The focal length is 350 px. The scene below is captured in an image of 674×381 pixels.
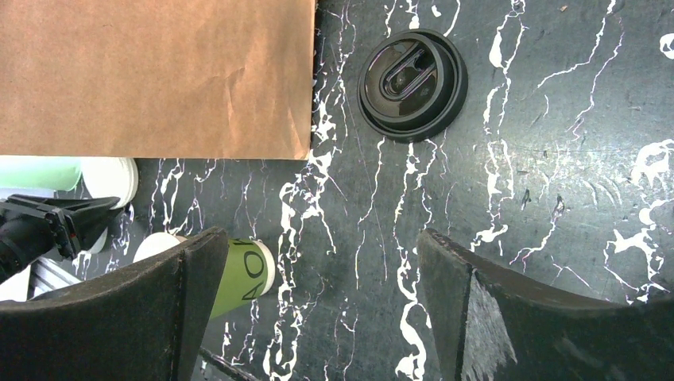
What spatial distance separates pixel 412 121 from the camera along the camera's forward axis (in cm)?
26.5

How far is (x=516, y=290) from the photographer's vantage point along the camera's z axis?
78 mm

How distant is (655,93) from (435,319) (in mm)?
215

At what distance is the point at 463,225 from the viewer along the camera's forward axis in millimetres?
269

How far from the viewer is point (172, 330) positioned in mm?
100

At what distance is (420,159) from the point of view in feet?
0.948

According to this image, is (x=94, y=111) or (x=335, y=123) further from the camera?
(x=335, y=123)

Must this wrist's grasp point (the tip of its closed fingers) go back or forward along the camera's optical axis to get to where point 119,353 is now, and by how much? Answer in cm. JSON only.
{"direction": "back", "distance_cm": 7.4}

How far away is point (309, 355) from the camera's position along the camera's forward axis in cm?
33.8

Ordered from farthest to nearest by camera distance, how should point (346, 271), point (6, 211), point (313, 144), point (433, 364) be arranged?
point (6, 211) > point (313, 144) > point (346, 271) > point (433, 364)

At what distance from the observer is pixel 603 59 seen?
0.743ft

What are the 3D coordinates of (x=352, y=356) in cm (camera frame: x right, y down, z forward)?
(1.4, 14.9, 31.3)

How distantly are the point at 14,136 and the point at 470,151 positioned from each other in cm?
27.8

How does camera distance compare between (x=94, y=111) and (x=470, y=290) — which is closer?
(x=470, y=290)

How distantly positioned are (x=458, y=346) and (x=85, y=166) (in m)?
0.614

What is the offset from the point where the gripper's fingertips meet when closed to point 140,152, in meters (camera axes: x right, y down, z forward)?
(-0.114, -0.044, 0.063)

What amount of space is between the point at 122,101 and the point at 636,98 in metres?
0.315

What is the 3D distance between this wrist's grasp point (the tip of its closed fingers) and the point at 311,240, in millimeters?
196

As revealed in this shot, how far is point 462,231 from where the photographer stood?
269 millimetres

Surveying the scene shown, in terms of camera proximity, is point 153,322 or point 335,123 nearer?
point 153,322

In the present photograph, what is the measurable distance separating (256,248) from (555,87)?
0.959 ft

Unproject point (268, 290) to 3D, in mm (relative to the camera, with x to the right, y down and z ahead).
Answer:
(-74, 102, 365)

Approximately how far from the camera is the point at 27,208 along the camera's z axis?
422 millimetres

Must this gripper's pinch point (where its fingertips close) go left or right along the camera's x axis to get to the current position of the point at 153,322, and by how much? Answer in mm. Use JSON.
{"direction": "left", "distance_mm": 40}

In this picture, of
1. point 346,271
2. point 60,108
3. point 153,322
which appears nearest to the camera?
point 153,322

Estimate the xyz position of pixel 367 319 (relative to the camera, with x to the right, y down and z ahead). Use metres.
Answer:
(0.027, 0.112, 0.307)

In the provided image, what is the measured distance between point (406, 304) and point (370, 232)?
0.068 metres
